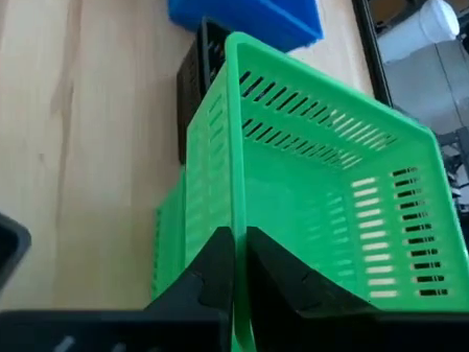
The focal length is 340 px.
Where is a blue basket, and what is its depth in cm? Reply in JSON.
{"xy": [277, 17], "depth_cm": 29.5}
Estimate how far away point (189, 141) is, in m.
0.15
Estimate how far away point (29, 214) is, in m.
0.19
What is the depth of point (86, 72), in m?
0.24
